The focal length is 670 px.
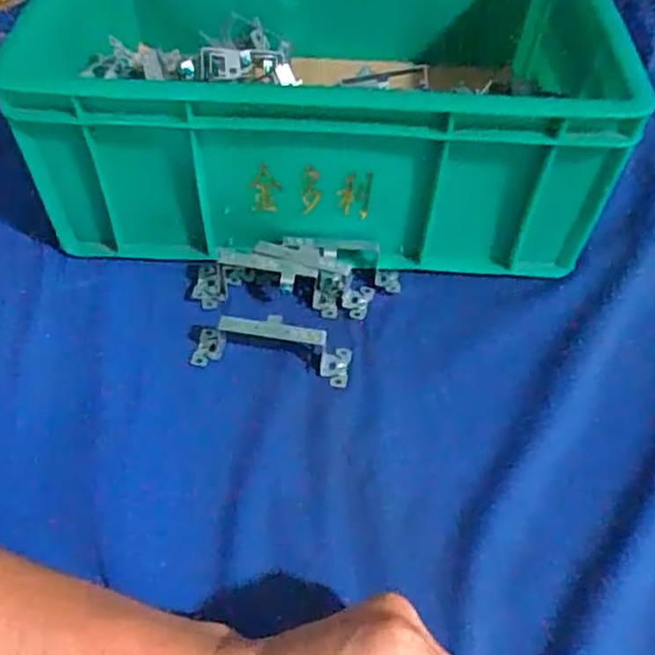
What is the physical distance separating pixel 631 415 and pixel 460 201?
0.591 ft

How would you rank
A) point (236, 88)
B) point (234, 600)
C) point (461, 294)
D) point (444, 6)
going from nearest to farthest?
point (234, 600) < point (236, 88) < point (461, 294) < point (444, 6)

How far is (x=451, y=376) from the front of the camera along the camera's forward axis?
449mm

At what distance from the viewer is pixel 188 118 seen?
1.339ft

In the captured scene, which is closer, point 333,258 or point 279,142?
point 279,142

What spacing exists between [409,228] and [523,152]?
3.63 inches

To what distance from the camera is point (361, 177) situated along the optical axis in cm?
45.0

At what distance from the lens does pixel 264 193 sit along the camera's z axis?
18.21 inches

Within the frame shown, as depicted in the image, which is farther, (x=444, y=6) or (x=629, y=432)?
(x=444, y=6)

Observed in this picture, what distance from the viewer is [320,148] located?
1.407 feet

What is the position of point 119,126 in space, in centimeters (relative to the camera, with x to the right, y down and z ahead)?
(-12.8, -12.3, 41.6)

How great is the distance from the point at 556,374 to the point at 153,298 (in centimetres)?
28.9

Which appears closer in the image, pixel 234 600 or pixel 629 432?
pixel 234 600

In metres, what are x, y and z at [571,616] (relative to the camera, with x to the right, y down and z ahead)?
(0.130, 0.155, 0.350)

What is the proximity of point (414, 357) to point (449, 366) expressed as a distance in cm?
2.4

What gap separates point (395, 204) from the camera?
0.467 meters

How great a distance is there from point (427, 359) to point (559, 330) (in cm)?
9.8

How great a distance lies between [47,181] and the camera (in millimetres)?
461

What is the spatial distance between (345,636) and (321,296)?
26.5 centimetres

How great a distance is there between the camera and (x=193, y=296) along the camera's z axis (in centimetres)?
48.1

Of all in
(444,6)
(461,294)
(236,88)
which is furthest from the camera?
(444,6)

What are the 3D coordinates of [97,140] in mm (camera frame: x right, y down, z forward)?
(-145, -117, 425)

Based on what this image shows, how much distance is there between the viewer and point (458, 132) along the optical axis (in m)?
0.416
